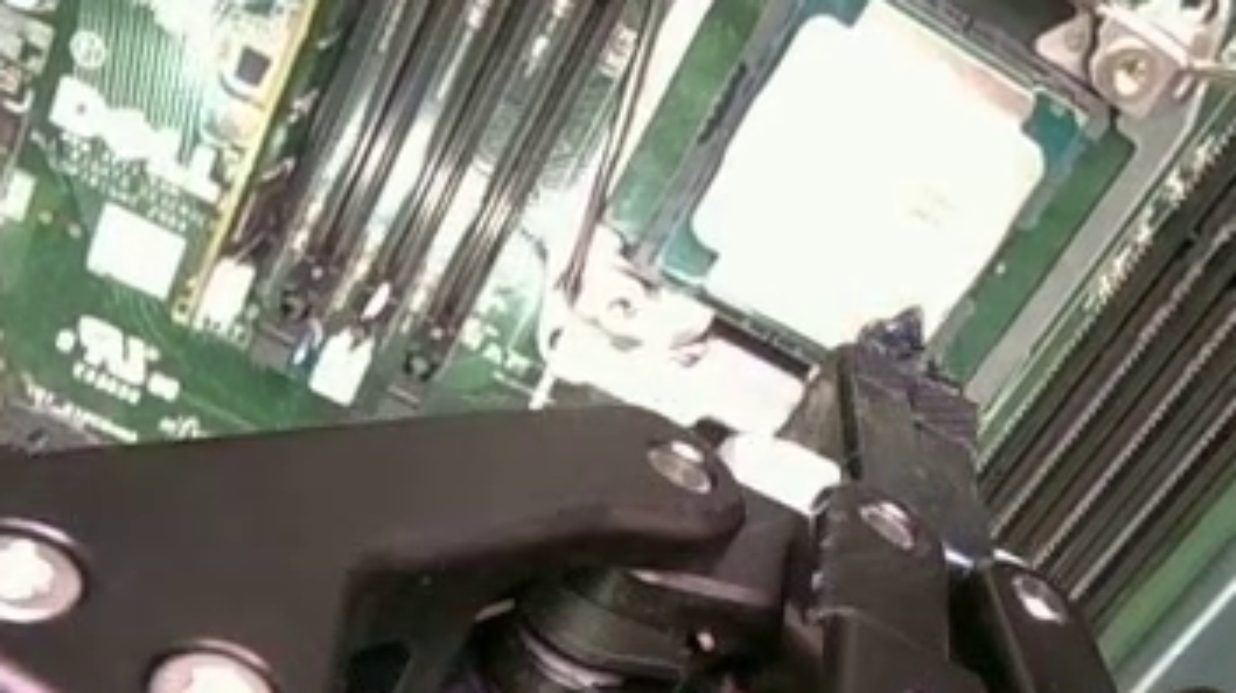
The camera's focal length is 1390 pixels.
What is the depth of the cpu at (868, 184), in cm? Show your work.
True size ~ 4.7 cm
Opposite edges: (781, 319), (955, 52)
Size in pixels = sqrt((955 - 781)**2 + (319 - 52)**2) = 319 px
Distance from the camera = focal length * true size / size in pixels = 1390 * 4.7 / 319 = 20.5 cm
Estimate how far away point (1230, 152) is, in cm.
21.0
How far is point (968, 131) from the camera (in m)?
0.20
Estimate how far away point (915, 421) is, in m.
0.16
